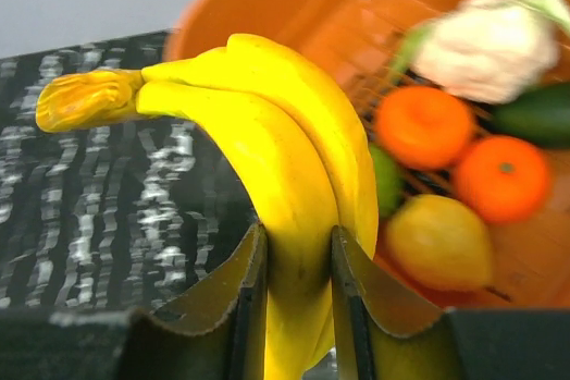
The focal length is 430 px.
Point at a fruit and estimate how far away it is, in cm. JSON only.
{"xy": [503, 178], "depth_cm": 33.7}
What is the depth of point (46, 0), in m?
0.56
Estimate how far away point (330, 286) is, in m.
0.15
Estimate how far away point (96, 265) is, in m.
0.52
